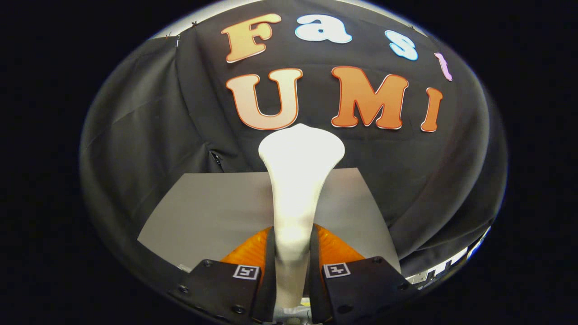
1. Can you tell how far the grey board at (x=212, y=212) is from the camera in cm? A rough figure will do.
27
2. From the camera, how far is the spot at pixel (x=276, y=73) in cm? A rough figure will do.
54
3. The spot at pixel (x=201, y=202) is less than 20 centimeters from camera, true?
No.
